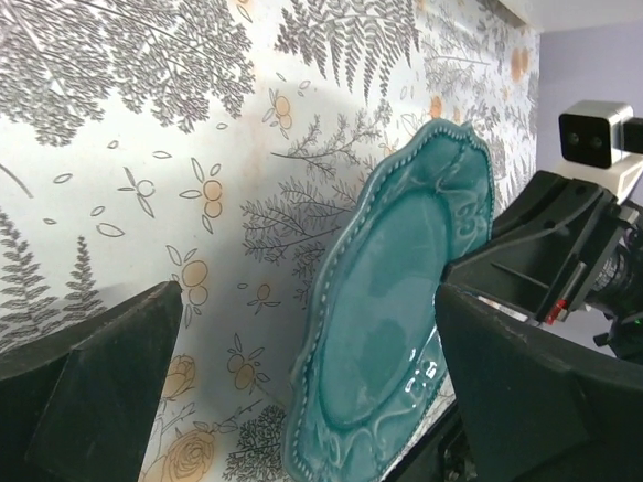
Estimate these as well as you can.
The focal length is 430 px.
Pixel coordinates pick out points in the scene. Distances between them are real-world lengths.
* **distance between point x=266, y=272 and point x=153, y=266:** 62 mm
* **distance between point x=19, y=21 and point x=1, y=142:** 37 mm
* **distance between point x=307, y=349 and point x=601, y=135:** 272 mm
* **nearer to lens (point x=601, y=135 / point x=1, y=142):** point x=1, y=142
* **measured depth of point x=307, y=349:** 151 mm
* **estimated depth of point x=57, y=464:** 77 mm
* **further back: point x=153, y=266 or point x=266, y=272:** point x=266, y=272
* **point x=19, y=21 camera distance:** 127 mm
